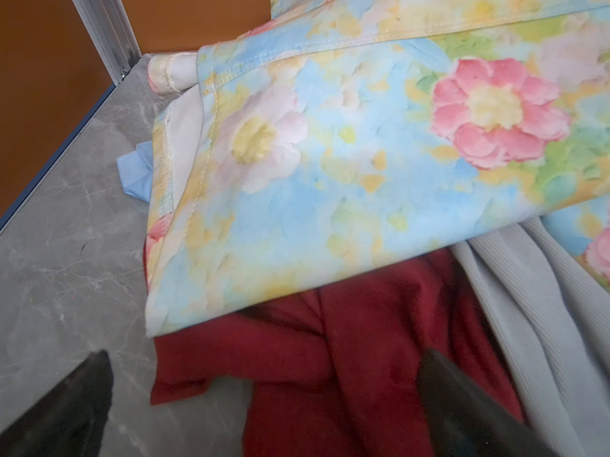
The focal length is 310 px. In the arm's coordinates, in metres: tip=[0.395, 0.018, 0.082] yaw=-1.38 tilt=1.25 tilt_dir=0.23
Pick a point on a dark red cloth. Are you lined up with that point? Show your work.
Dark red cloth: at (338, 350)
Where the gripper would land if it went straight down: (276, 407)
Offset right in the picture ~ 0.026 m
Offset up in the picture ~ 0.015 m
Picture right, in the arm's axes = (cos(yaw), sin(yaw)) = (cos(-1.38), sin(-1.38)) = (0.190, -0.982)
Picture up, in the arm's axes = (-sin(yaw), cos(yaw)) = (0.982, 0.190)
Move = offset right * picture right + offset up * picture up = 0.026 * (0.190, -0.982) + 0.015 * (0.982, 0.190) = (0.020, -0.023) m
Target = tip + move = (0.395, 0.018) + (0.020, -0.023) = (0.415, -0.005) m
Length of the move = sqrt(0.020**2 + (-0.023)**2) = 0.030 m
Lined up (within 0.02 m)? 0.030 >= 0.02, so no
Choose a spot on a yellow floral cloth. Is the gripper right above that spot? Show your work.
Yellow floral cloth: at (386, 146)
Where the gripper would land if it went straight down: (276, 407)
Offset right in the picture ~ 0.052 m
Offset up in the picture ~ 0.066 m
Picture right, in the arm's axes = (cos(yaw), sin(yaw)) = (cos(-1.38), sin(-1.38)) = (0.190, -0.982)
Picture up, in the arm's axes = (-sin(yaw), cos(yaw)) = (0.982, 0.190)
Move = offset right * picture right + offset up * picture up = 0.052 * (0.190, -0.982) + 0.066 * (0.982, 0.190) = (0.075, -0.039) m
Target = tip + move = (0.395, 0.018) + (0.075, -0.039) = (0.470, -0.021) m
Length of the move = sqrt(0.075**2 + (-0.039)**2) = 0.085 m
Lined up (within 0.02 m)? 0.085 >= 0.02, so no
